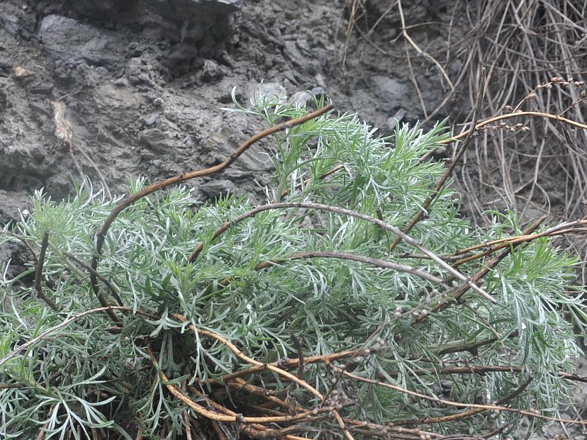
- Compute the real length of the dark stone at [77, 42]. Give it in cm. Return JSON.
- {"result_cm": 8}
- How far is the dark stone at [77, 42] from the leaf cluster at [249, 319], in cm? Return JSON.
- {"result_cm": 43}
- Which has more distance from the camera: the leaf cluster at [249, 319] or the dark stone at [77, 42]? Return JSON.
- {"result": "dark stone"}
